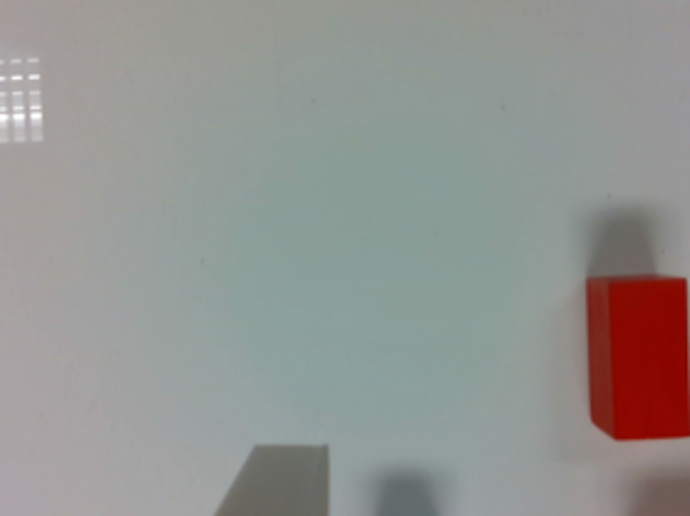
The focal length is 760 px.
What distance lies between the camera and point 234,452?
313 mm

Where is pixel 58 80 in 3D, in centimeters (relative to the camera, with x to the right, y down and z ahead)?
(-11.4, -7.1, 31.0)

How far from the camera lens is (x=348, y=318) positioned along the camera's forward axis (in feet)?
1.015

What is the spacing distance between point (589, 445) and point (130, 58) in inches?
9.51

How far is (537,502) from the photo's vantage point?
309 mm

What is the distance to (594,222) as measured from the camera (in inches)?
12.00

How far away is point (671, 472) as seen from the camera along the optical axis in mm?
307

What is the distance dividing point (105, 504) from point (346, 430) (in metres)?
0.103

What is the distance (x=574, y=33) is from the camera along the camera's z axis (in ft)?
0.994

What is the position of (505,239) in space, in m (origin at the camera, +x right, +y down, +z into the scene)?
(0.065, -0.008, 0.306)

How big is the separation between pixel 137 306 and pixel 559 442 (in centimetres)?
18.0

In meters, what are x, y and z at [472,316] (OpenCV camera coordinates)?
(0.052, 0.024, 0.308)

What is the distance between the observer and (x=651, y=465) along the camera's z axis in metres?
0.307

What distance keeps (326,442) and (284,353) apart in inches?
1.60

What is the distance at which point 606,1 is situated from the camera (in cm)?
30.2

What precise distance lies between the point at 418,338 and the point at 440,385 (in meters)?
0.021

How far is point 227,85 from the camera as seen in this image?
0.308 m

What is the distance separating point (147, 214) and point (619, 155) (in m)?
0.191
